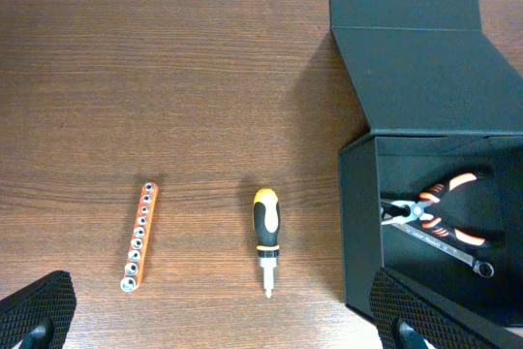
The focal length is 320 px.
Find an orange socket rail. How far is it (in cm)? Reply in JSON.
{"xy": [137, 256], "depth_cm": 34.6}
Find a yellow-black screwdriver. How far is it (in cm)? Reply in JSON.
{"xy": [265, 199], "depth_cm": 34.5}
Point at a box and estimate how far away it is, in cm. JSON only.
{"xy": [446, 97], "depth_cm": 33.6}
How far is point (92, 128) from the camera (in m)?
0.38
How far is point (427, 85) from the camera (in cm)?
34.7
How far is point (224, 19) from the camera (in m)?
0.41
